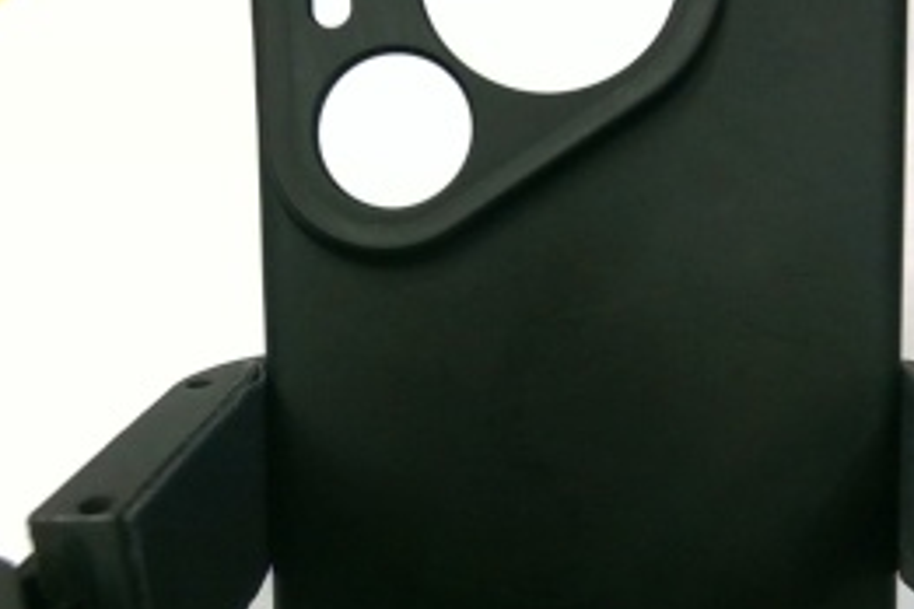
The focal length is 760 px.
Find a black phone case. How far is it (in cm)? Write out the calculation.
Location: (583, 348)
Edges: (271, 346), (898, 346)
Size in the image = 898 - 271 = 627 px
Actual size ≈ 7.0 cm
Depth = focal length * actual size / size in the image = 760 * 7.0 / 627 = 8.5 cm
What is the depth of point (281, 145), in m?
0.080
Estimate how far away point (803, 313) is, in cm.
8.2
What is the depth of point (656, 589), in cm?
8.3
